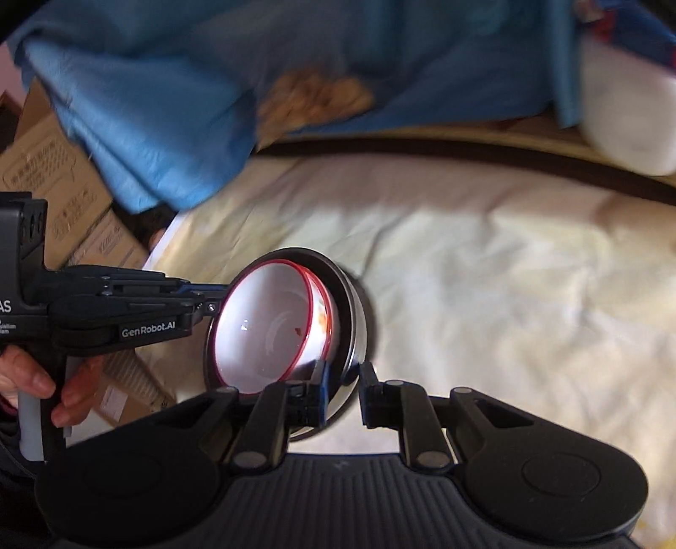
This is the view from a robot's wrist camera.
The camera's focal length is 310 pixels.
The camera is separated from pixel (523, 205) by 25 centimetres.
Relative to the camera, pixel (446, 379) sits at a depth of 21 centimetres.
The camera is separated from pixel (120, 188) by 35 centimetres.
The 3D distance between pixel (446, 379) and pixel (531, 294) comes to 9 centimetres.
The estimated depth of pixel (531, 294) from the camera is 21 centimetres.
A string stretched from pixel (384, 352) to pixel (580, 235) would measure 20 centimetres.
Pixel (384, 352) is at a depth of 24 centimetres.
